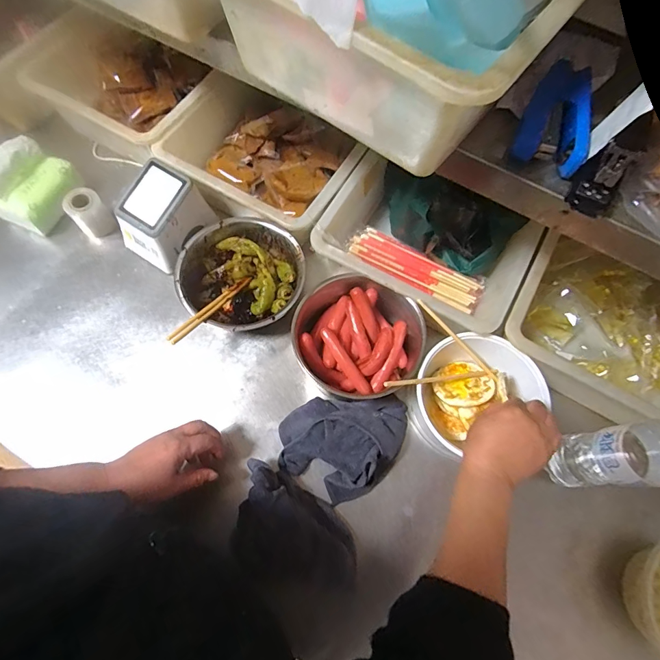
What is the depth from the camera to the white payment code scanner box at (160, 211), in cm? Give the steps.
Edge pixels: (189, 179), (136, 254)
True span across the view ≈ 14.3 cm
Span in the image = √((189 − 136)² + (254 − 179)²) = 92 px
Focal length ≈ 400 px
Distance = focal length × true span / span in the image = 400 × 14.3 / 92 = 62.2 cm
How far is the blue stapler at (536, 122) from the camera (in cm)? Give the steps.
Edge pixels: (564, 59), (527, 161)
True span across the view ≈ 9.9 cm
Span in the image = √((564 − 527)² + (161 − 59)²) = 109 px
Distance = focal length × true span / span in the image = 400 × 9.9 / 109 = 36.3 cm
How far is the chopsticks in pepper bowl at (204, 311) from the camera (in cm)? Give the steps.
Edge pixels: (169, 343), (251, 277)
True span across the view ≈ 14.9 cm
Span in the image = √((251 − 169)² + (343 − 277)²) = 105 px
Distance = focal length × true span / span in the image = 400 × 14.9 / 105 = 56.8 cm
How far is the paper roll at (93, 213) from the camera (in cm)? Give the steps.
Edge pixels: (71, 190), (107, 236)
True span across the view ≈ 9.5 cm
Span in the image = √((107 − 71)² + (236 − 190)²) = 58 px
Distance = focal length × true span / span in the image = 400 × 9.5 / 58 = 65.5 cm
